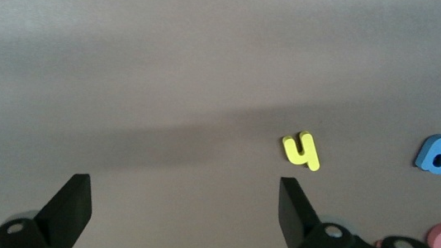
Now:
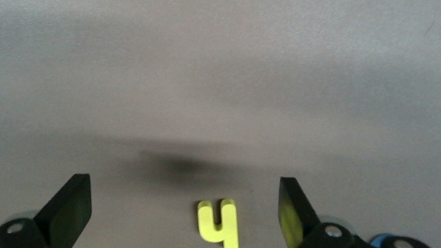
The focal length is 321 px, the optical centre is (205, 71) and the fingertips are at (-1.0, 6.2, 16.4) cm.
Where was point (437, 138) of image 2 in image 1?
out of view
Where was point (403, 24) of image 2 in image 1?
out of view
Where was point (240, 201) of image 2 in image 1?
[314, 130]
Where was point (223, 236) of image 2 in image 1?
[306, 159]
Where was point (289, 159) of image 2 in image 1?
[345, 92]
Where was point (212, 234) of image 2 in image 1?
[298, 158]
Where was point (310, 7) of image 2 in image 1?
out of view
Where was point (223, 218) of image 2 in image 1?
[303, 145]
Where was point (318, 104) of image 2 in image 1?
[360, 45]
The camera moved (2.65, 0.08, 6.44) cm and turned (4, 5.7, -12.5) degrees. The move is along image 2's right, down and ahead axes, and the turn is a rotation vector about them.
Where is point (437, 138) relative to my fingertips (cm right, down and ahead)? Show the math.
Same point in image 1: out of view, so can't triangulate
Depth by eye ≈ 20.4 cm
Right of the camera ≈ 14.9 cm
Down from the camera ≈ 4.3 cm
From the fingertips = (right, down, depth) - fingertips = (14.9, 4.3, 20.4) - (-1.0, 6.2, 16.4) = (15.9, -1.9, 4.0) cm
Is that point where the fingertips would close? no
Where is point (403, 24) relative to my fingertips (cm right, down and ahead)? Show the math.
Same point in image 1: out of view, so can't triangulate
Depth by eye ≈ 19.4 cm
Right of the camera = (x - centre x) * depth / focal length = (403 - 205) * 19.4 / 321 = 12.0 cm
Down from the camera = (y - centre y) * depth / focal length = (24 - 71) * 19.4 / 321 = -2.8 cm
From the fingertips = (right, down, depth) - fingertips = (12.0, -2.8, 19.4) - (-1.0, 6.2, 16.4) = (13.0, -9.0, 3.0) cm
Is that point where the fingertips would close? no
